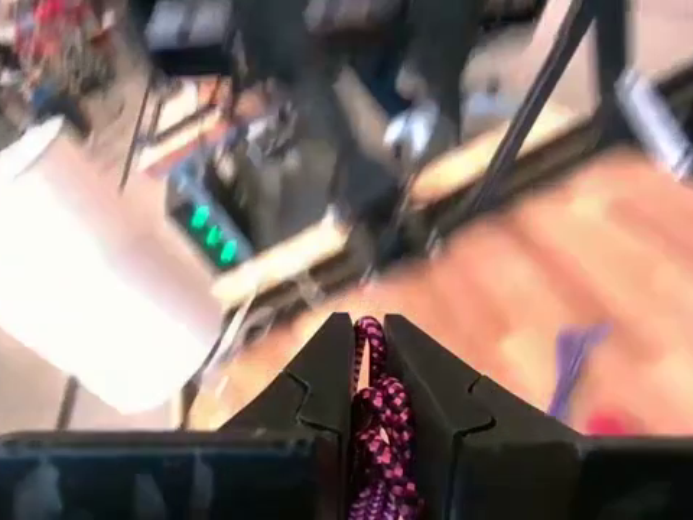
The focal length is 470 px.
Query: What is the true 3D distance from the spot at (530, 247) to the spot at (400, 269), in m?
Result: approximately 0.183 m
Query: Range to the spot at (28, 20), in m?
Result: approximately 4.611 m
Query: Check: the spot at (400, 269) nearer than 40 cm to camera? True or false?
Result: false
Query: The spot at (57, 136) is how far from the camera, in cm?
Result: approximately 37.2 cm
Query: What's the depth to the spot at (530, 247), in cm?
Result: approximately 63.9 cm
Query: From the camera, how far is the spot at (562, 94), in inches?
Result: approximately 31.8 in
